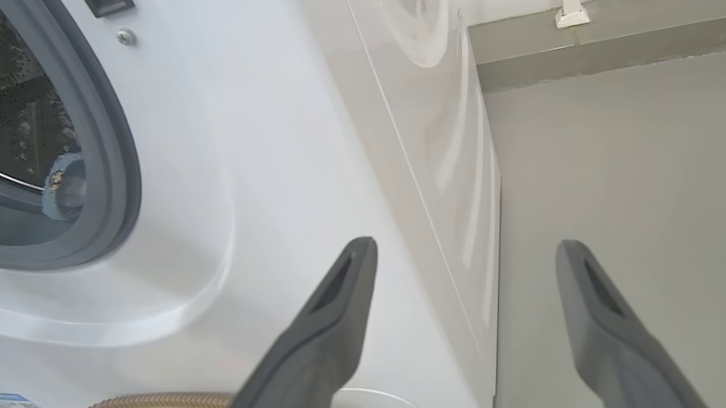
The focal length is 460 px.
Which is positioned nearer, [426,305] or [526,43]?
[426,305]

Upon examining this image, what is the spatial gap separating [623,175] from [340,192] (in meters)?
0.538

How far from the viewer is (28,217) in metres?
0.427

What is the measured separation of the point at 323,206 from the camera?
0.808 feet

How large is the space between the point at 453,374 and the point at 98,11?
0.306 metres

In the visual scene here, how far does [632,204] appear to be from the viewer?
56.1 cm

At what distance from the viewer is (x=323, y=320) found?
0.084 meters

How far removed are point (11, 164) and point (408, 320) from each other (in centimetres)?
42.9

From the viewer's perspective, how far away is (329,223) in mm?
254

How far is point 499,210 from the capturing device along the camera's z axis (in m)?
0.645

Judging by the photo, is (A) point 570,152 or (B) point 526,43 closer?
(A) point 570,152

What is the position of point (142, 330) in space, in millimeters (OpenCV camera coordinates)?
(-174, 101, 406)

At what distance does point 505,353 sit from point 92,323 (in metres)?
0.393

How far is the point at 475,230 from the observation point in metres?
0.445

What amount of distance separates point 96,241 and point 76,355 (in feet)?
0.531

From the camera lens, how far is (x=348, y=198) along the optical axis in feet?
0.780

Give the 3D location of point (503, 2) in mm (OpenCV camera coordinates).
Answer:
(298, -432, 911)

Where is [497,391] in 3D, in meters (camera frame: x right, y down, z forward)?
(0.139, 0.195, 0.461)

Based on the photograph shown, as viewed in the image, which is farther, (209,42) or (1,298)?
(1,298)

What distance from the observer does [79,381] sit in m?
0.495

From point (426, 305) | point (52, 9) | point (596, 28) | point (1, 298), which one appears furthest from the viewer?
point (596, 28)

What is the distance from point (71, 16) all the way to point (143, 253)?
0.576 ft

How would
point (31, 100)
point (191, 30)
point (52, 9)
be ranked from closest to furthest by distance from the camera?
point (191, 30) < point (52, 9) < point (31, 100)
